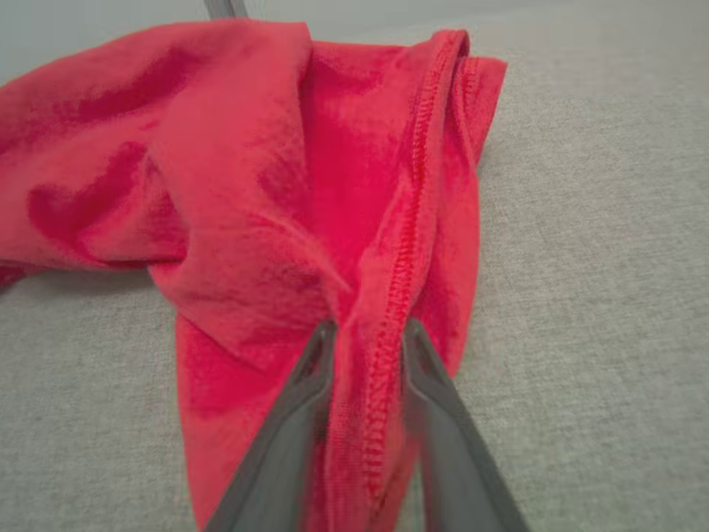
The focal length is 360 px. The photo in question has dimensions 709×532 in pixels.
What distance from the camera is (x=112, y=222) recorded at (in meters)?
0.14

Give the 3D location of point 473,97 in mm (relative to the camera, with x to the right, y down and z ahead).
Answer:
(45, -65, 144)

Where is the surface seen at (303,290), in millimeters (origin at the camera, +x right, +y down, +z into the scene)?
(-16, 8, 112)

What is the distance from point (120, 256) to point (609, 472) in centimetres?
17.5

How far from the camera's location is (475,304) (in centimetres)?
12.3

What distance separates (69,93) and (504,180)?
0.19 meters

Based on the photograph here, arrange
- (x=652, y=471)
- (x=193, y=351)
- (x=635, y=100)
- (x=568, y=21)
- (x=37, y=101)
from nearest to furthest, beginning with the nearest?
(x=652, y=471) < (x=193, y=351) < (x=37, y=101) < (x=635, y=100) < (x=568, y=21)

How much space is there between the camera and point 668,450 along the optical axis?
0.09 meters

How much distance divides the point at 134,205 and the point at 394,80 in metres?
0.12

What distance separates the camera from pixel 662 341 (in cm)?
10.8

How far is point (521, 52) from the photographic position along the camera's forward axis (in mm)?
243

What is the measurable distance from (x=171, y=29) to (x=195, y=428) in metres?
0.16

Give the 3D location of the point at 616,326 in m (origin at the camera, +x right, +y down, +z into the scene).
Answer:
(0.084, 0.019, 0.113)

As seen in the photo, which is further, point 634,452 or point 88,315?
point 88,315

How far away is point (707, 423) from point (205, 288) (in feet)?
0.50

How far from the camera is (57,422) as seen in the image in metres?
0.12

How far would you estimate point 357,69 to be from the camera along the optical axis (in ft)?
0.54

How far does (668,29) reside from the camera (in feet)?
0.81

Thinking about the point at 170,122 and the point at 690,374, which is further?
the point at 170,122

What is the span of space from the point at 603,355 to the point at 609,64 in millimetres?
200

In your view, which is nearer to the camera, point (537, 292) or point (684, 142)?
point (537, 292)

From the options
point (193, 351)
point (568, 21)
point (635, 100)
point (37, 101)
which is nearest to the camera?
point (193, 351)

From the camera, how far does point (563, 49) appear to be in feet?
0.79
